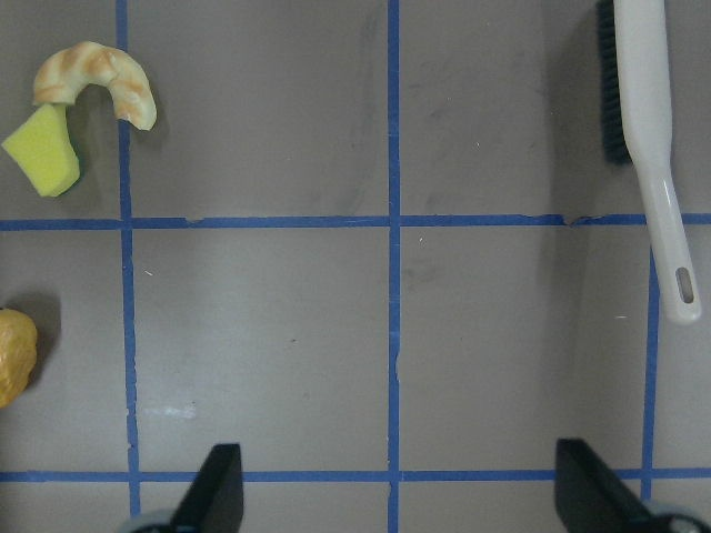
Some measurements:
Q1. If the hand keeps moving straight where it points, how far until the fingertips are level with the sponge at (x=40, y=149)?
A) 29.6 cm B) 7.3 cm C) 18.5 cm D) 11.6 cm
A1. A

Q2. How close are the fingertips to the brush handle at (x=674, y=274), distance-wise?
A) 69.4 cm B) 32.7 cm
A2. B

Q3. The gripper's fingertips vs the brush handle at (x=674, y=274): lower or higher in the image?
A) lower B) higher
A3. A

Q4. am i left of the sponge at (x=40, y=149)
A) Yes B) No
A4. B

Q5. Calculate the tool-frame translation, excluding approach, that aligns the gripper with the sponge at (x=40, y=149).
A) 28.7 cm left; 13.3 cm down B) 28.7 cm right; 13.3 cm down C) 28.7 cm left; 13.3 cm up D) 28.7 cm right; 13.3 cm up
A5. C

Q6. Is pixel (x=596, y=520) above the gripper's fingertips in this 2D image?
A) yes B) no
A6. B

